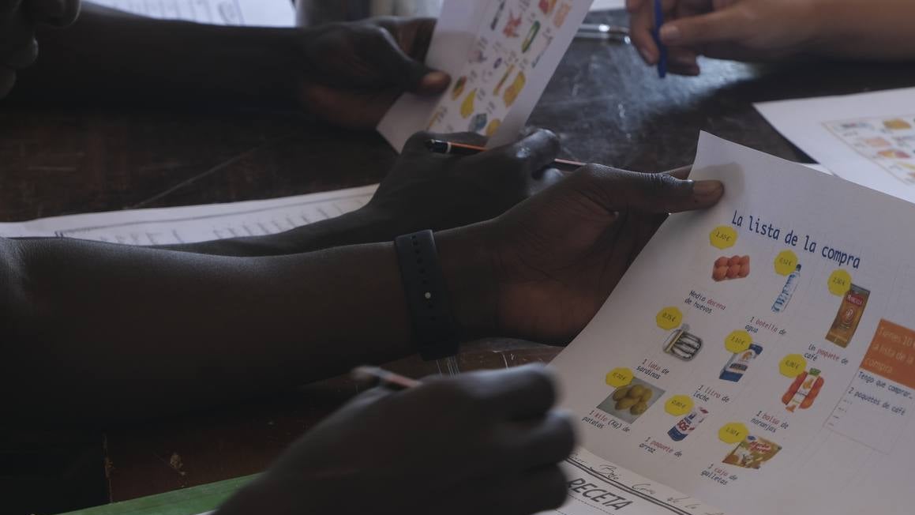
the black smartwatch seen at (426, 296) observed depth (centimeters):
89
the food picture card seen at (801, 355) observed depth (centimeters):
82
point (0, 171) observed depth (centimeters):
111
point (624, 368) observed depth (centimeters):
86
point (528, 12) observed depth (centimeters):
110
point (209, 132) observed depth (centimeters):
119
